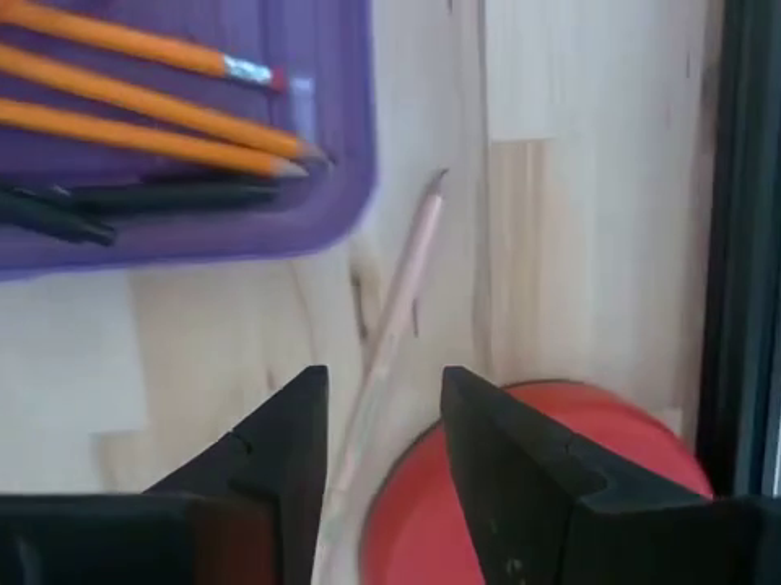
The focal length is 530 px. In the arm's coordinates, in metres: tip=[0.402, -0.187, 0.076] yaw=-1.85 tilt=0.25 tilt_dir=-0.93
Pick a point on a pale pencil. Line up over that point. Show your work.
Pale pencil: at (402, 285)
Going straight down, the gripper lands at: (331, 311)
Gap right in the image ≈ 0.026 m
Gap up in the image ≈ 0.010 m
Image right, in the arm's axes = (cos(yaw), sin(yaw)) = (cos(-1.85), sin(-1.85)) = (-0.276, -0.961)
Image up, in the arm's axes = (-sin(yaw), cos(yaw)) = (0.961, -0.276)
Move = gap right · image right + gap up · image up = 0.026 · (-0.276, -0.961) + 0.010 · (0.961, -0.276) = (0.002, -0.028) m
New position = tip + move = (0.402, -0.187) + (0.002, -0.028) = (0.404, -0.215) m
Distance to move = √(0.002² + (-0.028)²) = 0.028 m
Already lined up (within 0.02 m)? 0.028 ≥ 0.02, so no
